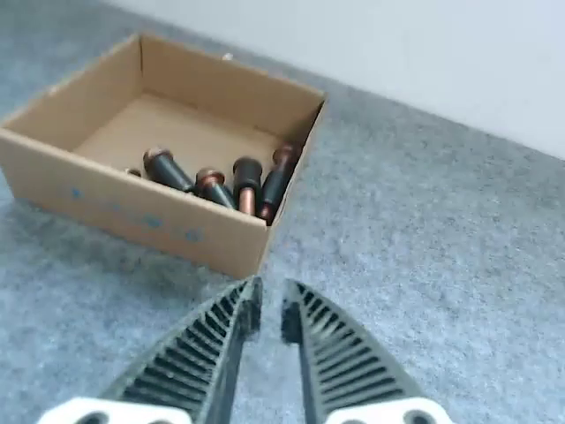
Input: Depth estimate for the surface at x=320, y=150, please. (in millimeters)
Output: approx. 340 mm
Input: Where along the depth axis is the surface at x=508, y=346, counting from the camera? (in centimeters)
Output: approx. 24.3 cm
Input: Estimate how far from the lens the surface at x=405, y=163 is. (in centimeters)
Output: approx. 35.4 cm
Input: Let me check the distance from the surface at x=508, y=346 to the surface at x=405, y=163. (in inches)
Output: approx. 6.7 in
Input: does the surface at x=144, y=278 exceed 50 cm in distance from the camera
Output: no
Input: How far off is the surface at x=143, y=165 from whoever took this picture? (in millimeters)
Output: approx. 278 mm
